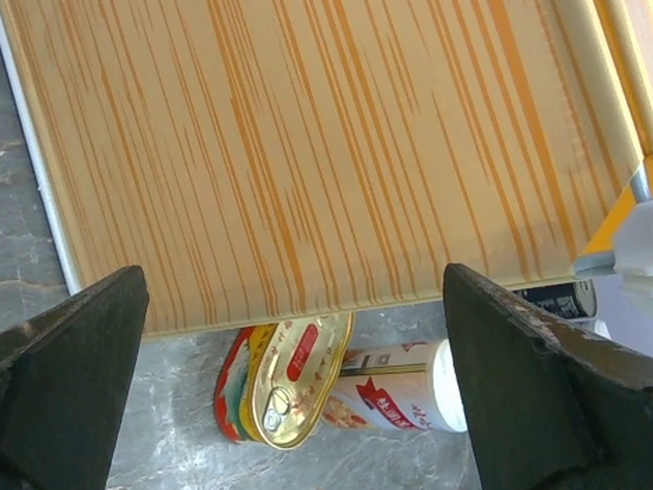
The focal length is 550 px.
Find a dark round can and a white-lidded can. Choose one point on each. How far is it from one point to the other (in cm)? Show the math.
Dark round can: pixel (568, 300), depth ≈ 70.1 cm
White-lidded can: pixel (400, 387), depth ≈ 40.0 cm
Gap in the image plane ≈ 27.4 cm
Depth gap = 70.1 - 40.0 = 30.1 cm
Straight-line distance = √(gap in the image plane² + depth gap²) = √(27.4² + 30.1²) = 40.7 cm
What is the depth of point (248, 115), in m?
0.23
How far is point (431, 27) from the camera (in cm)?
17.0
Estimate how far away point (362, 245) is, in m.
0.20
